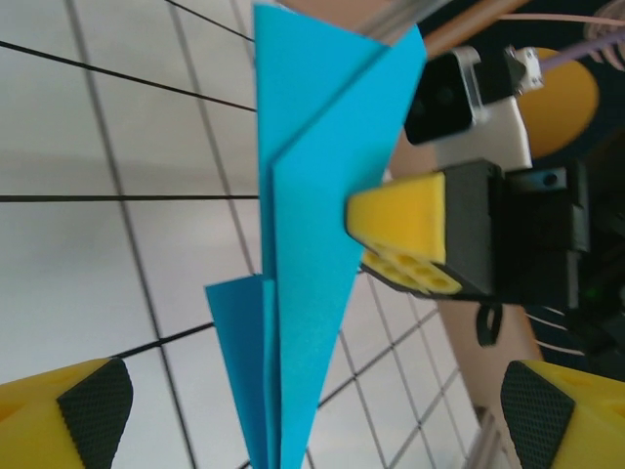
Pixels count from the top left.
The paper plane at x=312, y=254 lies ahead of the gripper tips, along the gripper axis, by 53 mm.
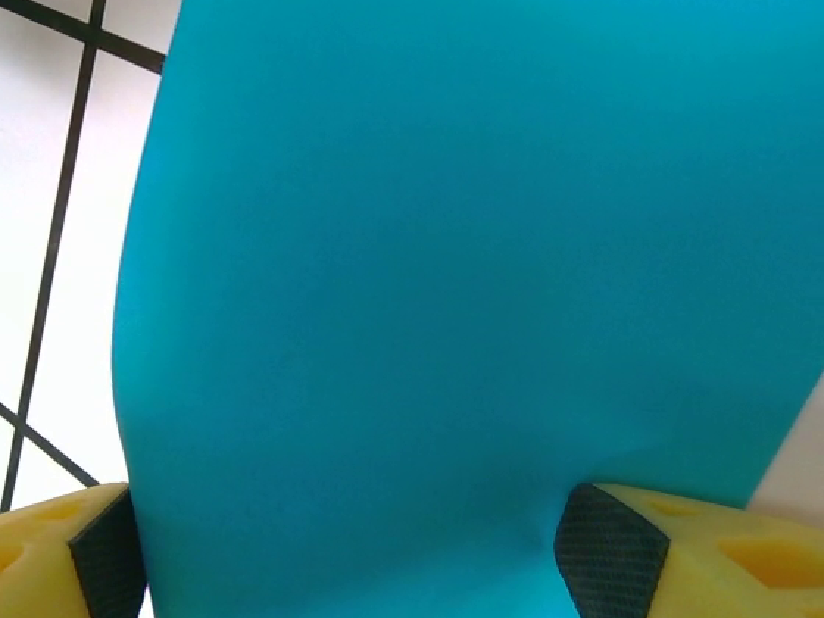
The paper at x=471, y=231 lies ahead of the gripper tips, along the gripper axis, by 16 mm.
